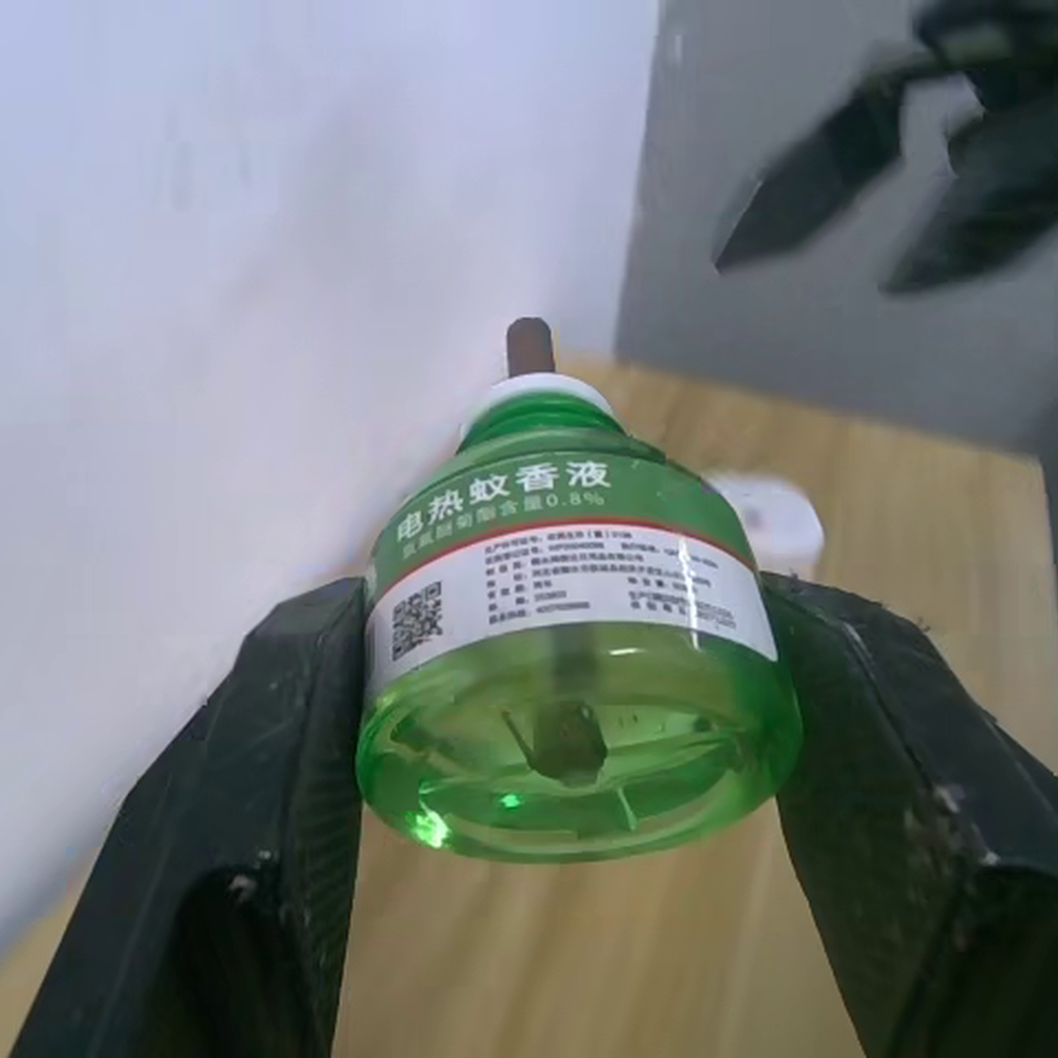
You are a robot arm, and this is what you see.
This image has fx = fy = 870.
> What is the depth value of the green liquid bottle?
2.8 in
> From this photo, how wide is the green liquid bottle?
1.5 in
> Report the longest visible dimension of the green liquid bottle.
2.2 in
